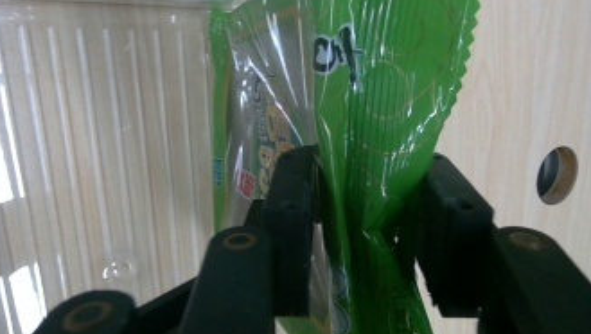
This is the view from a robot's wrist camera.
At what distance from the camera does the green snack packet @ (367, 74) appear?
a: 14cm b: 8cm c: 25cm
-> b
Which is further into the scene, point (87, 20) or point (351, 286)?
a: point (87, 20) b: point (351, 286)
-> a
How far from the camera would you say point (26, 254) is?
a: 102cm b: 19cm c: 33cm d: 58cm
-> b
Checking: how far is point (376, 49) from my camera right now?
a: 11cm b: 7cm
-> b
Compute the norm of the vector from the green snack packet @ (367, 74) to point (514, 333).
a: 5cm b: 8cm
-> a
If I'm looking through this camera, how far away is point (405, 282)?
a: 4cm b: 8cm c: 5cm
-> b
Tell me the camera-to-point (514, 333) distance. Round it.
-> 6cm
